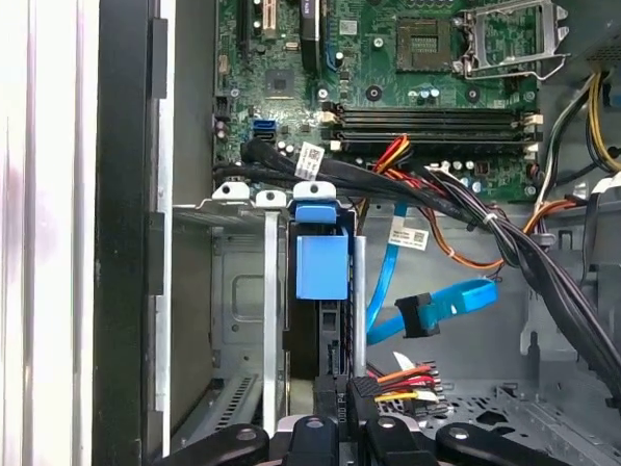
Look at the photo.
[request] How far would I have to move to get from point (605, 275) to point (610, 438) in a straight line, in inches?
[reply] approximately 4.0 inches
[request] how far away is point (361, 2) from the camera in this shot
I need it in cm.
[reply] approximately 31.6 centimetres
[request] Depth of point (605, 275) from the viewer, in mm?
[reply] approximately 269 millimetres
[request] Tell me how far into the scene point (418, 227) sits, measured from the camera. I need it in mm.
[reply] approximately 326 millimetres
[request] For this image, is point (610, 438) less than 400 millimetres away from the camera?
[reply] yes
